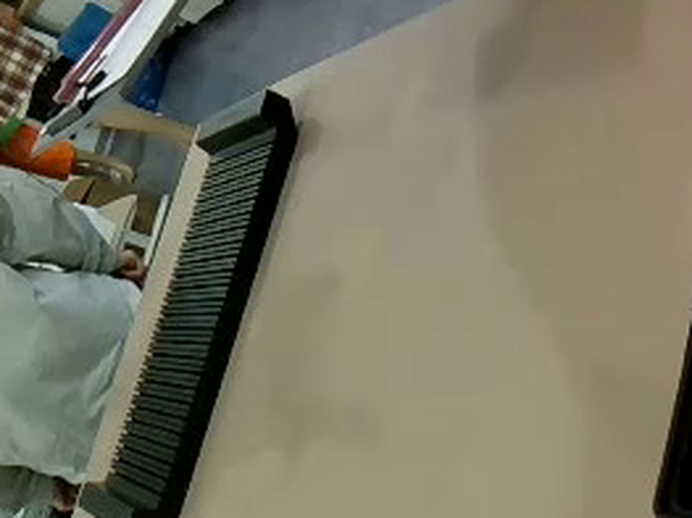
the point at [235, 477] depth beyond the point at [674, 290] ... 0.341 metres
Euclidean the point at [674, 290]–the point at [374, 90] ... 0.451 metres
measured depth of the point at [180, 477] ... 0.902 metres
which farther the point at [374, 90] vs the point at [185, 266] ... The point at [185, 266]
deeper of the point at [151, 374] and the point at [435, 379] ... The point at [151, 374]
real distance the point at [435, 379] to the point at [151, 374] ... 0.486 metres
